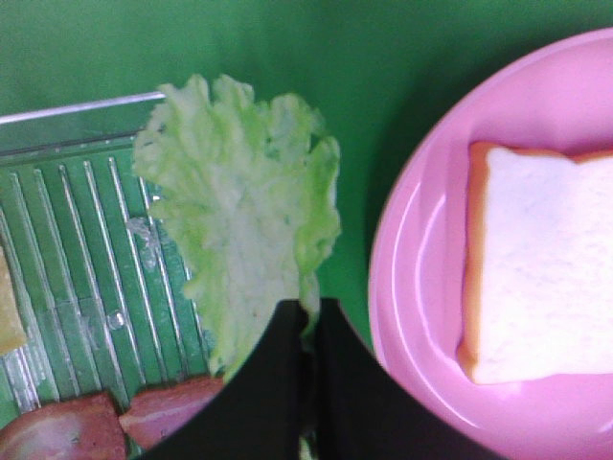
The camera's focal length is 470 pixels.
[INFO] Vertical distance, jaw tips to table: 10.5 cm
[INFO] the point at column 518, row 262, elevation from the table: 2.8 cm
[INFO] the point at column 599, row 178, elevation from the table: 2.9 cm
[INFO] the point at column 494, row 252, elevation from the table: 2.7 cm
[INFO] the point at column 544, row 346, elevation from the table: 2.9 cm
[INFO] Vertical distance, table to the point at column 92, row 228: 0.0 cm
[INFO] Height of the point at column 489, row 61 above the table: 0.0 cm
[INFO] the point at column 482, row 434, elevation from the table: 1.8 cm
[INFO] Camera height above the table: 21.5 cm
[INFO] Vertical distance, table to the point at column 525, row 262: 2.8 cm
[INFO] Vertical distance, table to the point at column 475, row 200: 1.9 cm
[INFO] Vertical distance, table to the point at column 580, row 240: 3.0 cm
